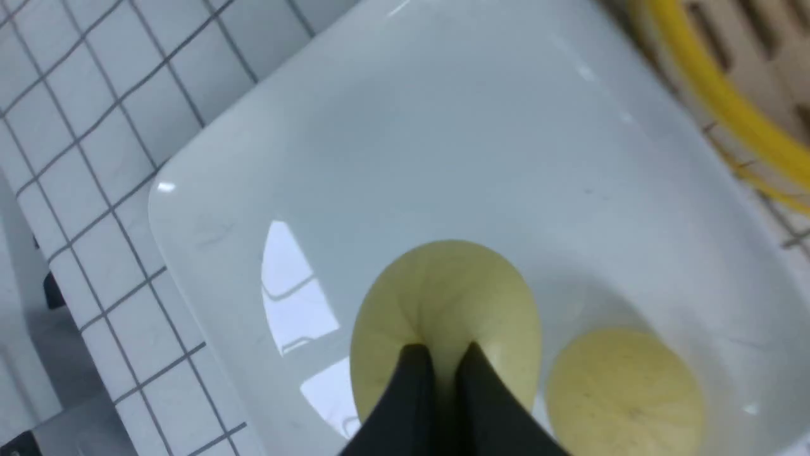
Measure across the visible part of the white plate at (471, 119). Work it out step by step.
Actual span: about 27.4 cm
Edge pixels: (153, 228), (762, 228)
Span in the image = 762 - 153 = 609 px
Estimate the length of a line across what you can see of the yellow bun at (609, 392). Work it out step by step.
Actual span: about 5.5 cm
Edge pixels: (546, 392), (700, 392)
Span in the image = 700 - 546 = 154 px
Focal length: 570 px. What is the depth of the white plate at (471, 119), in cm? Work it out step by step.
Distance = focal length * actual span / span in the image = 570 * 27.4 / 609 = 25.6 cm
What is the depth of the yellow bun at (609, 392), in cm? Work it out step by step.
Distance = focal length * actual span / span in the image = 570 * 5.5 / 154 = 20.4 cm
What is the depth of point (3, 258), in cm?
46.6
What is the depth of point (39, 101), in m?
0.363
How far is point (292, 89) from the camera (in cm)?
28.2
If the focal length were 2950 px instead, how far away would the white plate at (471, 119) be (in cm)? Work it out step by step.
Distance = focal length * actual span / span in the image = 2950 * 27.4 / 609 = 132.7 cm
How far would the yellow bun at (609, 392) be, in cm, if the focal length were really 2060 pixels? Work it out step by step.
Distance = focal length * actual span / span in the image = 2060 * 5.5 / 154 = 73.6 cm
